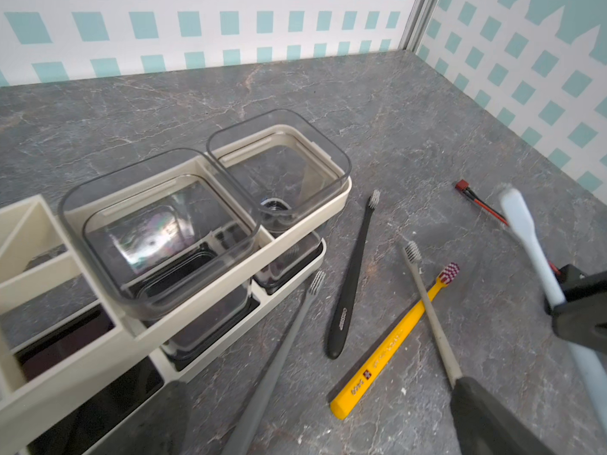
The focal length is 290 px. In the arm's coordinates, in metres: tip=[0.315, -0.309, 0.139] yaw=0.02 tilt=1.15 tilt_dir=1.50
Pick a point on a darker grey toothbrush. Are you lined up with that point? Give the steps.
Darker grey toothbrush: at (339, 325)
Where the gripper would land, going straight down: (282, 436)
Error right in the image ≈ 0.041 m
Error up in the image ≈ 0.073 m
Image right, in the arm's axes = (cos(yaw), sin(yaw)) = (cos(0.02), sin(0.02)) = (1.000, 0.020)
Image up, in the arm's axes = (-sin(yaw), cos(yaw)) = (-0.020, 1.000)
Move = error right * image right + error up * image up = 0.041 * (1.000, 0.020) + 0.073 * (-0.020, 1.000) = (0.040, 0.074) m
New position = tip + move = (0.315, -0.309) + (0.040, 0.074) = (0.355, -0.235) m
Length of the move = sqrt(0.040^2 + 0.074^2) = 0.084 m
Lined up (within 0.02 m)? 0.084 >= 0.02, so no
